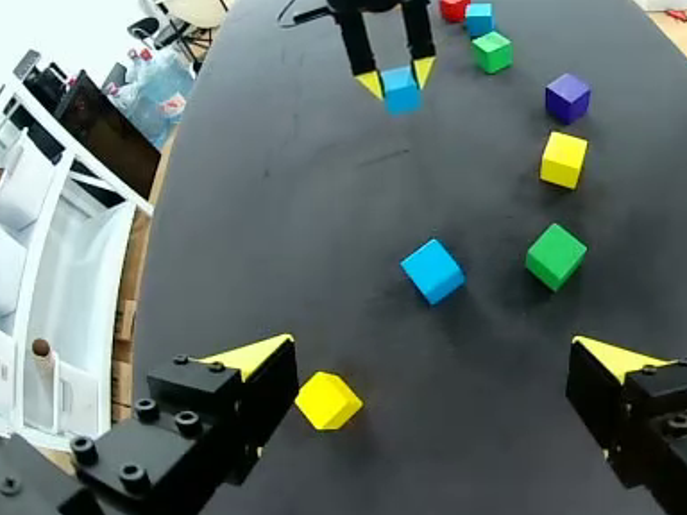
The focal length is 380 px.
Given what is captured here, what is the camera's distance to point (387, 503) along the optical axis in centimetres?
22.9

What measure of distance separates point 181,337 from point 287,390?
293 mm

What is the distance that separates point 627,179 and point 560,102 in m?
0.09

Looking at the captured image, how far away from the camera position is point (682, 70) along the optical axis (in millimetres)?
240

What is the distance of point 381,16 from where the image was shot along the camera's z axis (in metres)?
0.45

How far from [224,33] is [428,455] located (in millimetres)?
762

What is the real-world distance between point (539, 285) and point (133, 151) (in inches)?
81.05

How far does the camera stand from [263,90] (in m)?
0.47

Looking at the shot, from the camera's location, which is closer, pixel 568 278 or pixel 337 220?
pixel 568 278

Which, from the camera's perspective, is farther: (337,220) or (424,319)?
(337,220)

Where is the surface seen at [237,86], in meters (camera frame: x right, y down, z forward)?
(-0.170, -0.243, 0.507)

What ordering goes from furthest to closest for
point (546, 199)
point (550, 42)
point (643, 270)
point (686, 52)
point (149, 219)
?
point (149, 219) → point (686, 52) → point (550, 42) → point (546, 199) → point (643, 270)

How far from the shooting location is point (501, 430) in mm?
219

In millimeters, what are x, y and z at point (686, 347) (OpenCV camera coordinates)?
(230, 76, 177)

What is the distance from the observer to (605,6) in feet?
1.02

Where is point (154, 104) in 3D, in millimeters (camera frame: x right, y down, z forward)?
(-1153, -818, 1882)

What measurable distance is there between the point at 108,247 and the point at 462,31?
1791 mm

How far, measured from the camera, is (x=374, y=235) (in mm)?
315

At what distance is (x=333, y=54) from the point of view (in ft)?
1.47

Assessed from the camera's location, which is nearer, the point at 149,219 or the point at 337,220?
the point at 337,220

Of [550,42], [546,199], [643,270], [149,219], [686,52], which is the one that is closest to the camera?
[643,270]

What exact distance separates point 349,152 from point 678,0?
6.893 feet

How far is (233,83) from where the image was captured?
51.6 cm
